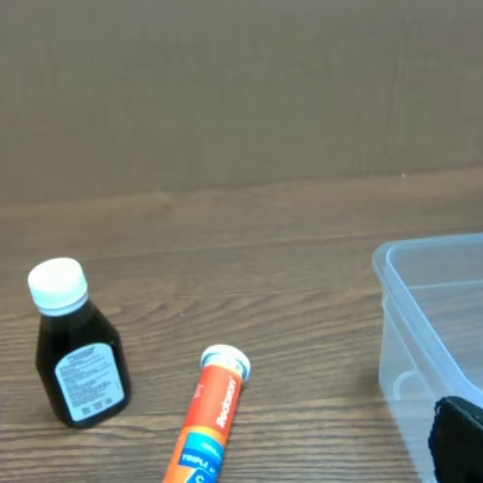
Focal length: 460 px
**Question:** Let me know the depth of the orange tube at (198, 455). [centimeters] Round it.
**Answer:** 24 cm

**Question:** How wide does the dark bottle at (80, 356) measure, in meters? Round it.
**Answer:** 0.05 m

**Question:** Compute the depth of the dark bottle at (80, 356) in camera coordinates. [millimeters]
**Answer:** 267 mm

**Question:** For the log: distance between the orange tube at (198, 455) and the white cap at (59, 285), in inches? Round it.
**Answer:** 5 in

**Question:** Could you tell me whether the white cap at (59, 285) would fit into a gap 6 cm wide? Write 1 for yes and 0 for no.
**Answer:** 1

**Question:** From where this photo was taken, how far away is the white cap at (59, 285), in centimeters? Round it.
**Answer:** 25 cm

